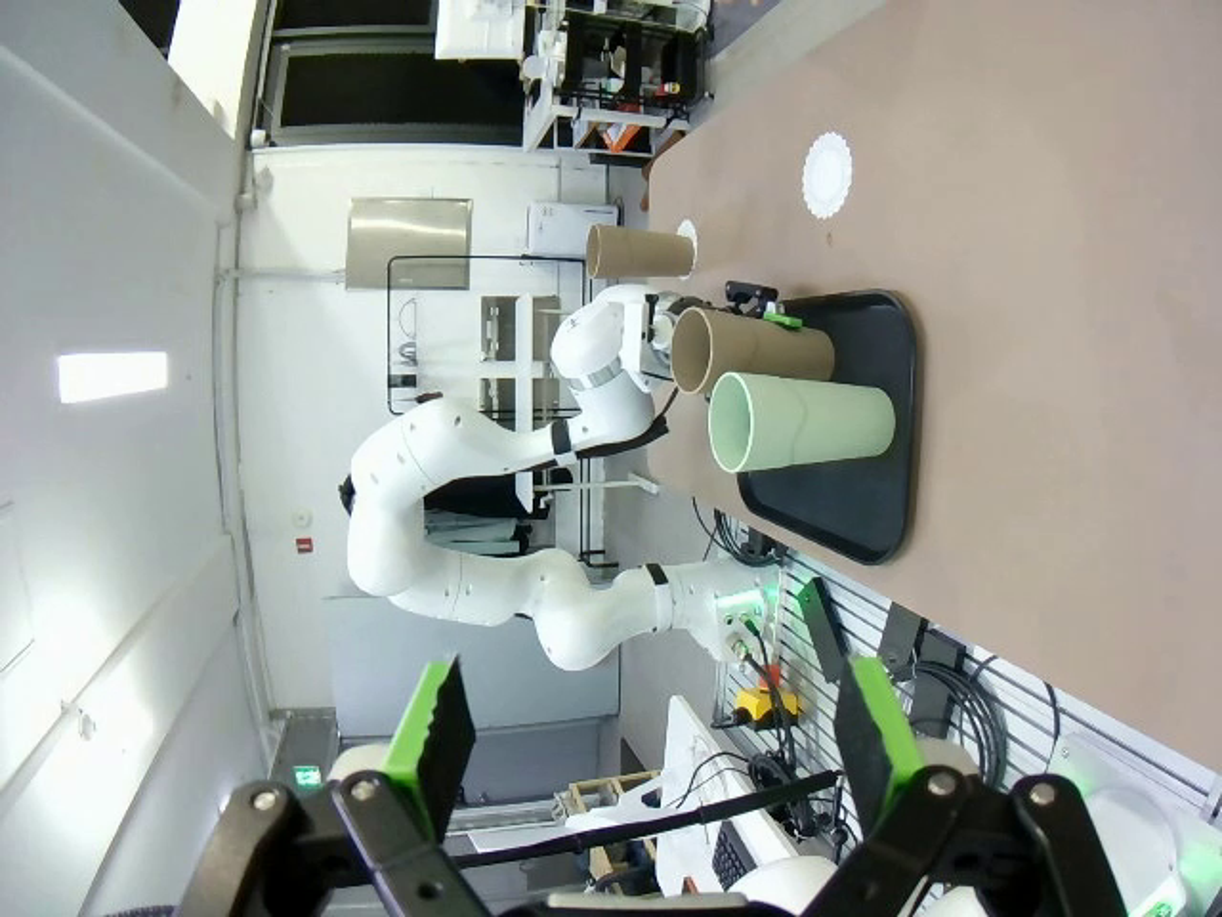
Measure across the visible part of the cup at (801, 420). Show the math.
Real size ≈ 7.2 cm
Endpoints: (801, 381), (801, 463)
Apparent size = 463 − 381 = 82 px
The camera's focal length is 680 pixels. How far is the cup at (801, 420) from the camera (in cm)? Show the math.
Depth = focal length × real size / apparent size = 680 × 7.2 / 82 = 59.7 cm
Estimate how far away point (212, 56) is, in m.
3.24
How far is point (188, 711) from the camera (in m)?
2.98
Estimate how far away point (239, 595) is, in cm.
393.2
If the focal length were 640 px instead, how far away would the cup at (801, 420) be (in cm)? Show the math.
Depth = focal length × real size / apparent size = 640 × 7.2 / 82 = 56.2 cm
